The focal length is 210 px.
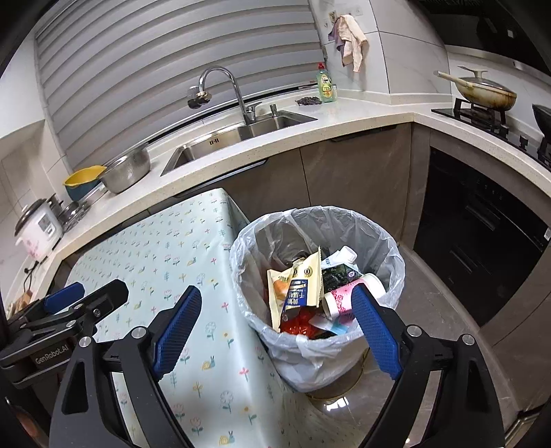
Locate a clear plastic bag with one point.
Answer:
(389, 255)

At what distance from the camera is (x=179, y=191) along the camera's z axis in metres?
0.566

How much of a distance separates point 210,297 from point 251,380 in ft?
0.453

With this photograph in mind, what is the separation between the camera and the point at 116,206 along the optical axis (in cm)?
56.5

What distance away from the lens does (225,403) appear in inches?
6.71

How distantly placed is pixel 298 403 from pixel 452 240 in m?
0.857

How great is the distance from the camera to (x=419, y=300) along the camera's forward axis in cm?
85.3

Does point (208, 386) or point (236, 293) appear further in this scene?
point (236, 293)

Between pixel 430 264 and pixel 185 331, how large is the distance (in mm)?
1154

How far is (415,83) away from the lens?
0.664m

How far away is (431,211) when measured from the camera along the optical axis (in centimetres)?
76.9

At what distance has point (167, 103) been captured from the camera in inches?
34.06

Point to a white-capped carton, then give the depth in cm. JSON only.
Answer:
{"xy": [339, 258], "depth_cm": 32.3}

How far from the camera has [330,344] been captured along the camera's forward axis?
0.670ft

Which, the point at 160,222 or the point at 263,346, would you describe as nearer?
the point at 263,346

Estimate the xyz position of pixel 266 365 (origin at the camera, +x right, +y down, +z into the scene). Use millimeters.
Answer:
(-13, 163, 224)

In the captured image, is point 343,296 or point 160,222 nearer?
point 343,296

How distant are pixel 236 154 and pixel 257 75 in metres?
0.722

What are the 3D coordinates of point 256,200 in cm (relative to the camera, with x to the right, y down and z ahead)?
(-6.5, -10.1, 67.5)
